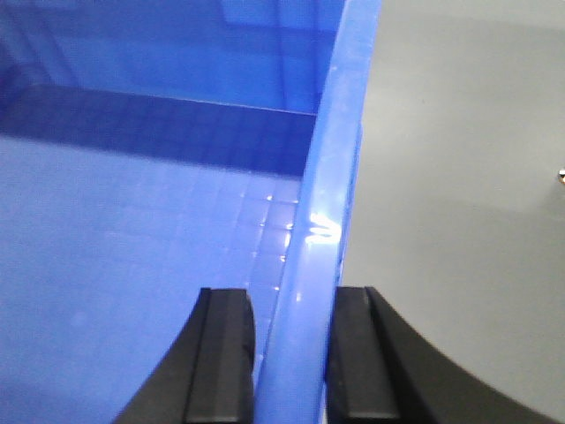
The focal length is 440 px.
Of the blue bin at pixel (133, 248) and pixel (285, 119), is the latter farther from the camera? Yes.
Give the depth of pixel (32, 182) relative to the camera. Answer in cm. A rough figure will do. 35 cm.
What distance is pixel (202, 263) from the camera at (cm)? A rough figure will do. 28 cm.
